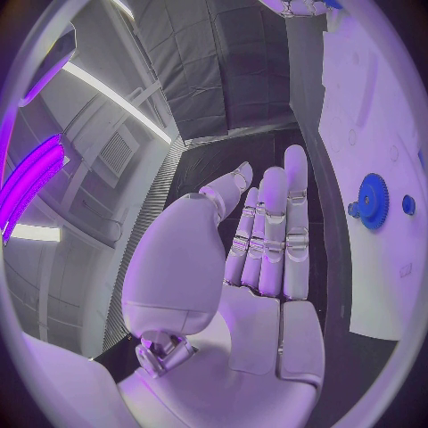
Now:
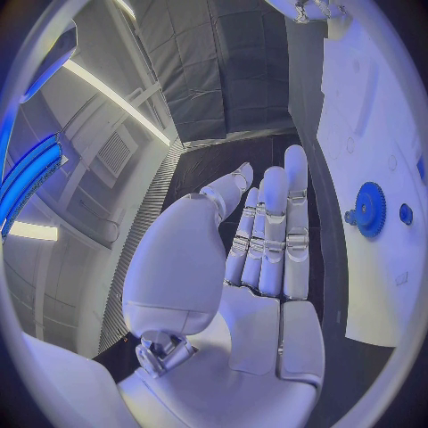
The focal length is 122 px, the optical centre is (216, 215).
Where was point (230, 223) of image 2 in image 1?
[231, 219]
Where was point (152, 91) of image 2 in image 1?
[153, 90]
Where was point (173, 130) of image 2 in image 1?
[174, 128]
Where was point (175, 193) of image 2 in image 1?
[176, 191]
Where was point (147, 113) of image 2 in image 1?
[148, 112]
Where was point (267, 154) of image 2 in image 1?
[268, 150]
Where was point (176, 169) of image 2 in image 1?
[177, 167]
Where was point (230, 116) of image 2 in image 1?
[231, 112]
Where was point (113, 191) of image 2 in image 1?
[116, 190]
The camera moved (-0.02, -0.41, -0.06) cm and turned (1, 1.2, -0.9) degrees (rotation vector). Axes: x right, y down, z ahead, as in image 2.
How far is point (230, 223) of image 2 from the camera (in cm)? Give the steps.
Same point in image 1: (231, 219)
Lens distortion: small
Corrected for the turn = (231, 219) rotated by (-1, -1.2, 0.9) degrees = (228, 221)
Parallax in x = 228 - 230 = -2 px, too small to triangulate
Depth by eye ~ 77.5 cm
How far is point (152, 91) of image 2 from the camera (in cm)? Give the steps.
Same point in image 1: (153, 90)
Lens distortion: too large to triangulate
Depth by eye ~ 151.2 cm
